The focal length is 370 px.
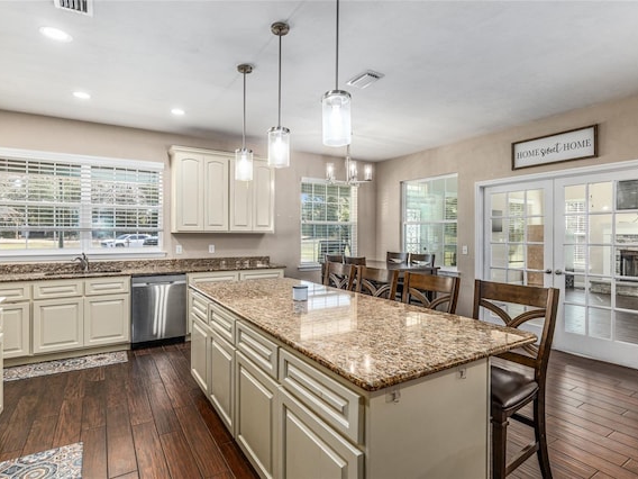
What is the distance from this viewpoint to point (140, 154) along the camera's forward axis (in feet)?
15.1

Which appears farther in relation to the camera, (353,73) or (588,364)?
(588,364)

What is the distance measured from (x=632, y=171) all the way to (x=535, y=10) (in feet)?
7.76

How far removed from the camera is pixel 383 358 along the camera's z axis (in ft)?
4.38

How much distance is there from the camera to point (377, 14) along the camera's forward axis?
7.37 ft

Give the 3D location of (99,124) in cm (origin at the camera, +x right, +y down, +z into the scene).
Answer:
(-265, -139, 437)

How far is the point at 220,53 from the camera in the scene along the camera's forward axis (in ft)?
8.95

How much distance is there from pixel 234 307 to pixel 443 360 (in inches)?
50.4

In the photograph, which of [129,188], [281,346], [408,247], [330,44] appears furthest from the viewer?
[408,247]

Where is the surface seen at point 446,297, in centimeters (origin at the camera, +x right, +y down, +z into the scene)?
(79, 36, 227)

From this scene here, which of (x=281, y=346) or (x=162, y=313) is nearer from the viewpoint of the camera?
(x=281, y=346)

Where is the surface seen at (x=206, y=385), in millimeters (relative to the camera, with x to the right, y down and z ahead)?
(-839, 1080, 2698)

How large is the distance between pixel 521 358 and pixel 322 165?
4.63 meters

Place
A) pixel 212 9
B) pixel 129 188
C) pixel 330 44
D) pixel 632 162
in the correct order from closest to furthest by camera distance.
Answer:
pixel 212 9 → pixel 330 44 → pixel 632 162 → pixel 129 188

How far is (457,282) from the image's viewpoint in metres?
2.26

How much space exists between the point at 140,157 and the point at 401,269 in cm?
360

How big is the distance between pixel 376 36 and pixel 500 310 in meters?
1.93

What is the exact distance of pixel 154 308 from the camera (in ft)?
13.7

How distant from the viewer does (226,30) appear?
95.8 inches

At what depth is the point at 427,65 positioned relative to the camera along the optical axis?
2.92 meters

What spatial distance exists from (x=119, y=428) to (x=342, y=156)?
16.0ft

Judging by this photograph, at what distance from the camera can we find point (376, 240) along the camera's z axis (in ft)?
21.8

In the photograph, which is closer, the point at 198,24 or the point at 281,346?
the point at 281,346
